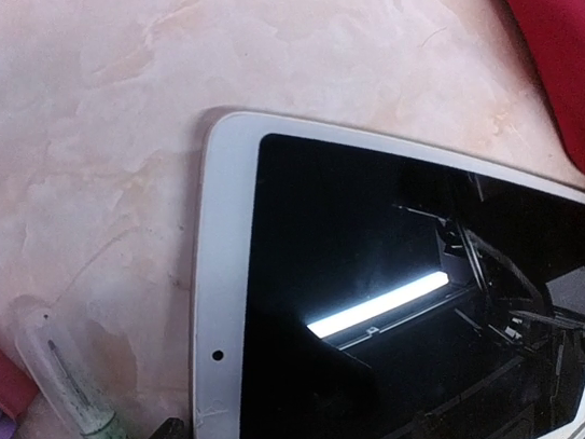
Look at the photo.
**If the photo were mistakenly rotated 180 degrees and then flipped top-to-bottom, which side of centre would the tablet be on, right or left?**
left

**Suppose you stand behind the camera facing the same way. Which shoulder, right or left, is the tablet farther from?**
left

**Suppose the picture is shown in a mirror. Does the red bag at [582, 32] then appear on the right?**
no

